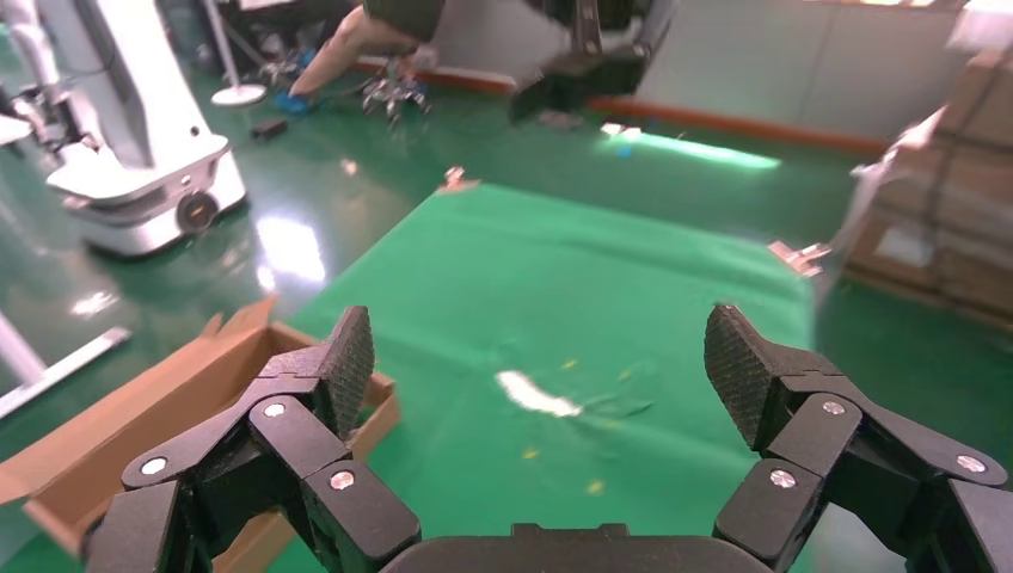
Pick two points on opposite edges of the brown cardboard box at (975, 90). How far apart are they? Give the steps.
True span: about 21.7 cm
Edge pixels: (975, 57), (975, 141)
Apparent span = 141 - 57 = 84 px
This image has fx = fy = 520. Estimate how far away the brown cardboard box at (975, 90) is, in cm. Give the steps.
Distance from the camera = focal length * true span / apparent span = 520 * 21.7 / 84 = 134.3 cm
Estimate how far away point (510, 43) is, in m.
3.182
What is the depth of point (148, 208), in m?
2.038
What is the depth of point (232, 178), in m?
2.344
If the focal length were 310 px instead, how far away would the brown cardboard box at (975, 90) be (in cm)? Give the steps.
Distance from the camera = focal length * true span / apparent span = 310 * 21.7 / 84 = 80.1 cm
